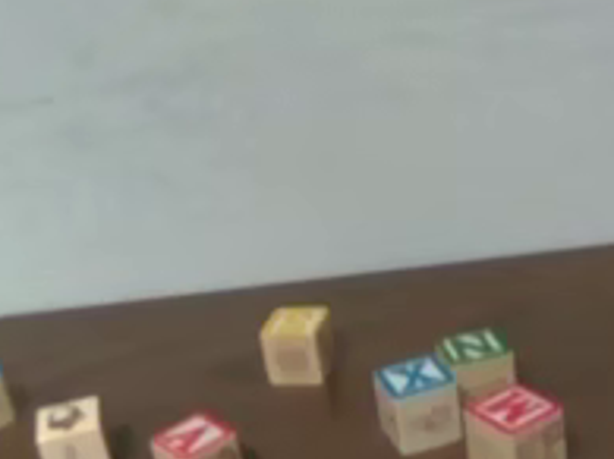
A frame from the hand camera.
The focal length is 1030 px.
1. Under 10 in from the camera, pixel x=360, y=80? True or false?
false
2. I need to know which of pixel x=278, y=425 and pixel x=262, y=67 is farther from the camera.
Pixel x=262, y=67 is further away.
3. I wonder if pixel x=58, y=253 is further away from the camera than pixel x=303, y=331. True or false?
true
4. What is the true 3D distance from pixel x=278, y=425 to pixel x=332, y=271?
About 6 in, straight-line.
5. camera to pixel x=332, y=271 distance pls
Looks like 25 in.
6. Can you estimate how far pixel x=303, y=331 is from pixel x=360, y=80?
Approximately 6 in.
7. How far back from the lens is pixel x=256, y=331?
It's 23 in away.
